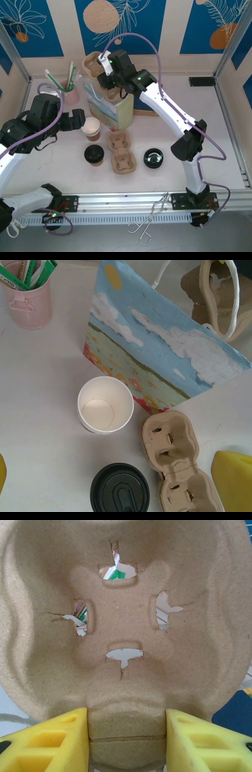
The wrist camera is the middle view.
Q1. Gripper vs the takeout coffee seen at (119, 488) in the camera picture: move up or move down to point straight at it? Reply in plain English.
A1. To aim directly at the takeout coffee seen at (119, 488), the end effector must shift, in its own camera frame, down.

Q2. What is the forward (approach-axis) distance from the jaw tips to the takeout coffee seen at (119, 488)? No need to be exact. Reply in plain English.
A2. Along the tool axis, the takeout coffee seen at (119, 488) sits beyond the tool tip by 13 cm.

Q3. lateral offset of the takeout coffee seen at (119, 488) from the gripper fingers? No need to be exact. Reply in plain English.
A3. With respect to the gripper tips, the lateral displacement of the takeout coffee seen at (119, 488) is 2 cm to the right.

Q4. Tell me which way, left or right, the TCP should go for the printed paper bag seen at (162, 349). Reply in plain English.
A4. With the gripper as reference, the printed paper bag seen at (162, 349) sits to the right.

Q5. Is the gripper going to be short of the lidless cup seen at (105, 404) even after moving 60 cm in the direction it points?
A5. no

